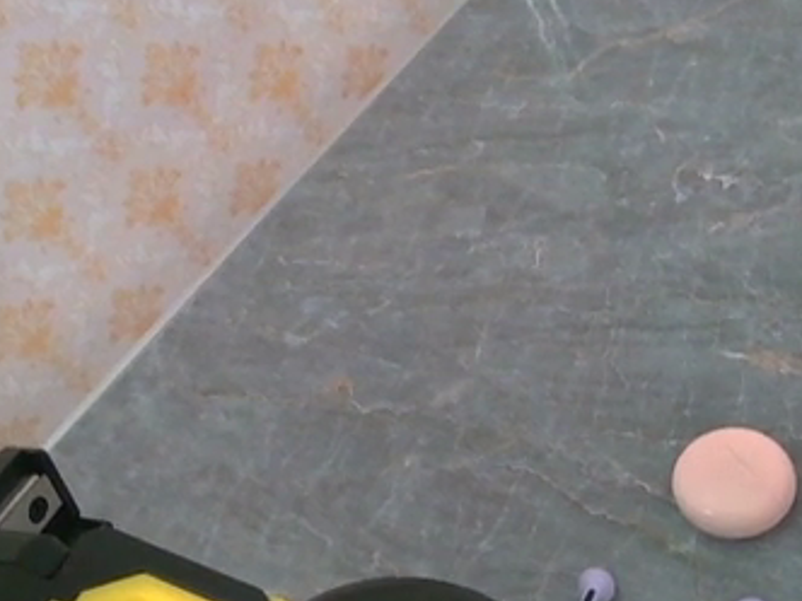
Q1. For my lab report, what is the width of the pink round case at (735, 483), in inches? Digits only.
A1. 1.9

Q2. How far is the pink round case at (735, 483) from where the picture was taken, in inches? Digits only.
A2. 15.5

